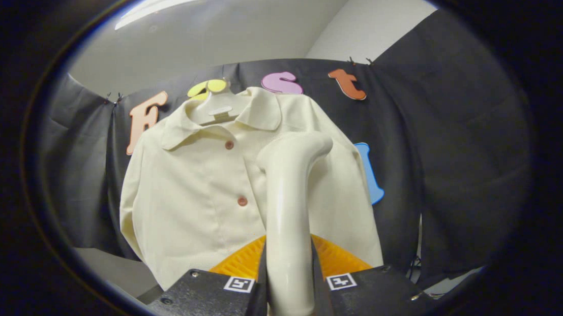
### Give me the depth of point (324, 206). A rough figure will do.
~0.23 m

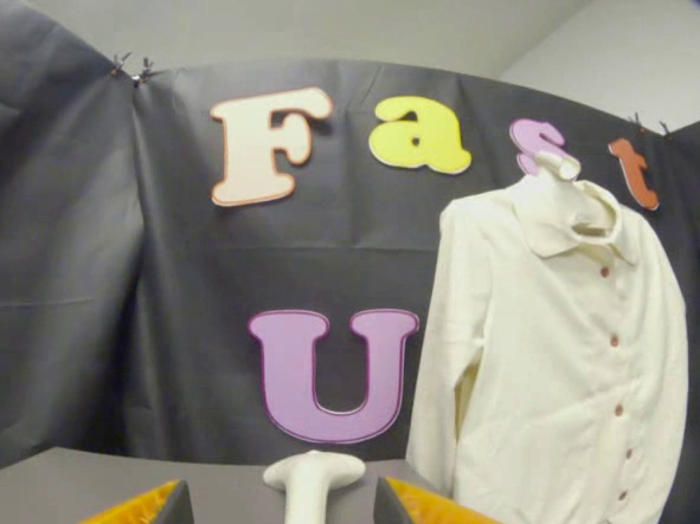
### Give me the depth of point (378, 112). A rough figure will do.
~0.87 m

